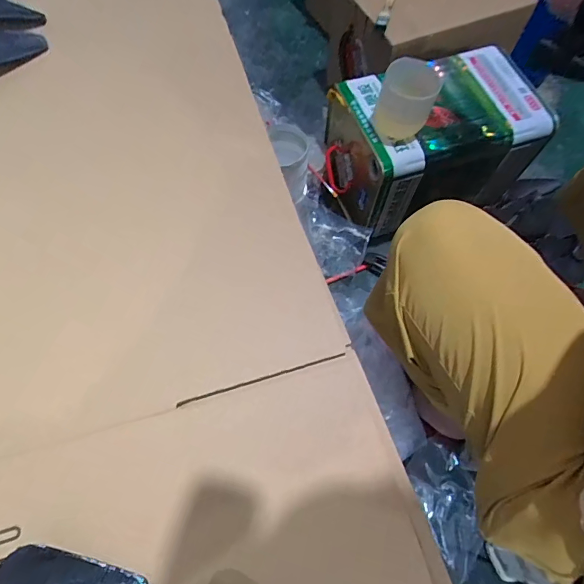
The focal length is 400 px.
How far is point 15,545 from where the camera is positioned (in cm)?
28.9

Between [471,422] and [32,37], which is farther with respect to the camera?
[32,37]

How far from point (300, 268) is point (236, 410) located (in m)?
0.179

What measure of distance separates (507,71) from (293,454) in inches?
32.73

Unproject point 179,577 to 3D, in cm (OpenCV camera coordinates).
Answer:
(-8.1, 20.6, 28.5)

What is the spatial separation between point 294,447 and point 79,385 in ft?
0.631

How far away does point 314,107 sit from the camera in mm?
1065

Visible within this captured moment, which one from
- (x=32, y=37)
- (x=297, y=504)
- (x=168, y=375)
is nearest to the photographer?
(x=297, y=504)

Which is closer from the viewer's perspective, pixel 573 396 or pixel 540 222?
pixel 573 396

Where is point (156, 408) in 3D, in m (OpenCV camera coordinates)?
(-0.113, 0.097, 0.329)

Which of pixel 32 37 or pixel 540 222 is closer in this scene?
pixel 32 37

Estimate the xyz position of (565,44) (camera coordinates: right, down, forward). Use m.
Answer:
(0.330, -0.298, 0.477)

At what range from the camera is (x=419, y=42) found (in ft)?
2.812

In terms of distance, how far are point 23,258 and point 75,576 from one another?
278 mm

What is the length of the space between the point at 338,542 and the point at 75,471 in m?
0.211

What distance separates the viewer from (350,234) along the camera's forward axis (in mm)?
786

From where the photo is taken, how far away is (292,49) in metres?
1.196

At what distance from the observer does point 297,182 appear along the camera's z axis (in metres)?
0.673

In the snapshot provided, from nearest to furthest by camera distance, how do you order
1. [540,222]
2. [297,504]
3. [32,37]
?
[297,504] < [32,37] < [540,222]

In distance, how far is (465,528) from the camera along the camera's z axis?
63.2cm

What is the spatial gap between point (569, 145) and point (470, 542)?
1.060 metres

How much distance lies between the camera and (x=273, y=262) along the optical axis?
0.442m

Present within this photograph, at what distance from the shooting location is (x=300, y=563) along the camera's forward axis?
291 millimetres
